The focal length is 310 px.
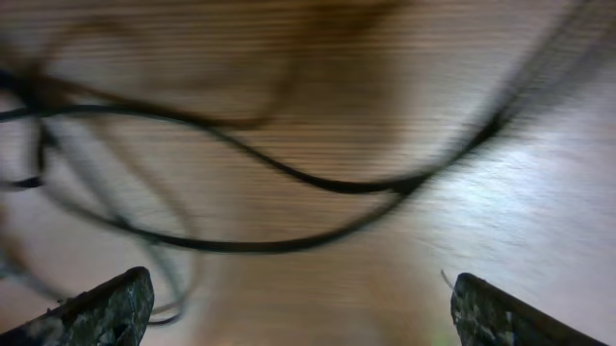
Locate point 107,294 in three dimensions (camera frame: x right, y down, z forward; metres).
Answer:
(-0.047, 0.029, 0.074)

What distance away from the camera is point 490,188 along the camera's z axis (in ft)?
0.395

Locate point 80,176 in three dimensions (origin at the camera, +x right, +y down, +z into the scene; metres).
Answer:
(-0.100, 0.002, 0.138)

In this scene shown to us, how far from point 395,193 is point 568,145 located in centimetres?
6.1

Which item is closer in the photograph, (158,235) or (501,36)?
(501,36)

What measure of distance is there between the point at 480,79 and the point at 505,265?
95 millimetres

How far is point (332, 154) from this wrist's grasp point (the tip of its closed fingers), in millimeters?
49

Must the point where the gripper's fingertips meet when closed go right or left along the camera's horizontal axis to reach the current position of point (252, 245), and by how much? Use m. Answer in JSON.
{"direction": "left", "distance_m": 0.026}

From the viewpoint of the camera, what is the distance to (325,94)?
105mm

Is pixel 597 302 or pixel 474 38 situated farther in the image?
pixel 597 302

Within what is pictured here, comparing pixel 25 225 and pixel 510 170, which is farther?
pixel 25 225

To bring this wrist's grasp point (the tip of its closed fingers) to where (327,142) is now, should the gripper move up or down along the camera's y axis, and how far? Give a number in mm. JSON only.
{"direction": "up", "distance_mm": 46}

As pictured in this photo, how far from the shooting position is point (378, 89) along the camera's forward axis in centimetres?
10.2

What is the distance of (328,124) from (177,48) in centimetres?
5.6

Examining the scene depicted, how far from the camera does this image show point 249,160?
0.408 feet

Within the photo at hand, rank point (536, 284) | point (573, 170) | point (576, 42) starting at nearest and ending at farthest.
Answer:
point (576, 42) → point (573, 170) → point (536, 284)

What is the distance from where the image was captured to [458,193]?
123 millimetres

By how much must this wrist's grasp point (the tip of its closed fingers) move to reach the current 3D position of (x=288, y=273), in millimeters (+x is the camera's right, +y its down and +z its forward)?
(-9, 18, 69)

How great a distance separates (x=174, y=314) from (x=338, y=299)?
109 millimetres

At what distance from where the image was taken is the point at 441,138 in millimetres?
110

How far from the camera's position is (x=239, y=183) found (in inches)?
5.17

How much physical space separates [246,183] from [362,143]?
0.166 ft

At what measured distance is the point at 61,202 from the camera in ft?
0.491

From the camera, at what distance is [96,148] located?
128 mm

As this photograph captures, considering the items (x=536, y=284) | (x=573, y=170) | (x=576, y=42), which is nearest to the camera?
(x=576, y=42)

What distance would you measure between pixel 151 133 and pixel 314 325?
0.146m

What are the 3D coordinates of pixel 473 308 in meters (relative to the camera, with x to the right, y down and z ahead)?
(0.045, 0.037, 0.084)
